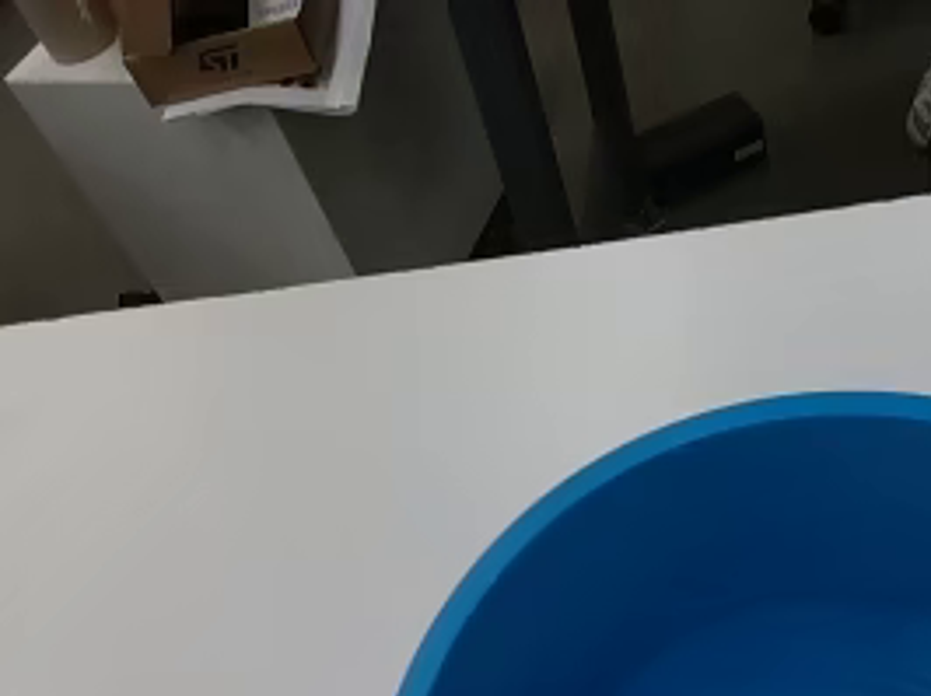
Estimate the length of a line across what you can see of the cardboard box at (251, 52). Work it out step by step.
True size: about 20.7 cm
Edges: (124, 52), (327, 52)
Size in the image = 327 - 124 = 203 px
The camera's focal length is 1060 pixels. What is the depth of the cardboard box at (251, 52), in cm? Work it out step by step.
Depth = focal length * true size / size in the image = 1060 * 20.7 / 203 = 108.1 cm
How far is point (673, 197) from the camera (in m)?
1.75
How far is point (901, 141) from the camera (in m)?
1.72
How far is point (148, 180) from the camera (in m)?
1.37
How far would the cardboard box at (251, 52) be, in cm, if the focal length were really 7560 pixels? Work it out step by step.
Depth = focal length * true size / size in the image = 7560 * 20.7 / 203 = 770.9 cm
